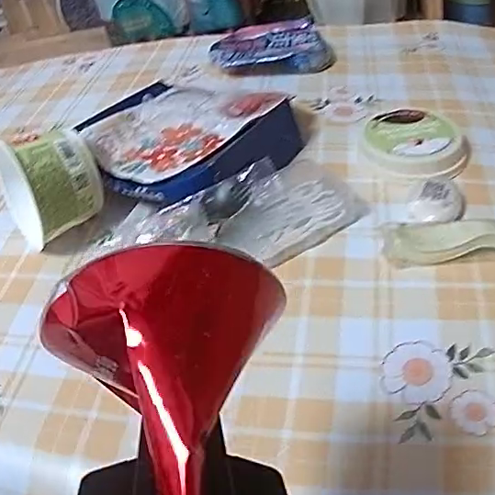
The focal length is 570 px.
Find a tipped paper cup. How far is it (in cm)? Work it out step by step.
Position in the image: (50, 181)
Edges: (38, 134), (64, 232)
Apparent span = √((64 - 38)² + (232 - 134)²) = 101 px
Actual span ≈ 7.2 cm
Distance = focal length × actual span / apparent span = 570 × 7.2 / 101 = 40.6 cm
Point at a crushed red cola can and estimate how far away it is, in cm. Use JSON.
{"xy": [164, 328], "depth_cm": 9.2}
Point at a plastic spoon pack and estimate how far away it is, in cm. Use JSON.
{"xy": [478, 245], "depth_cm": 31.2}
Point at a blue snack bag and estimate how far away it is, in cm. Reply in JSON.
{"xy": [270, 48], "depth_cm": 54.7}
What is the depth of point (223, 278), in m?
0.102
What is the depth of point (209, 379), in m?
0.090
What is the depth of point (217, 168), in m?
0.371
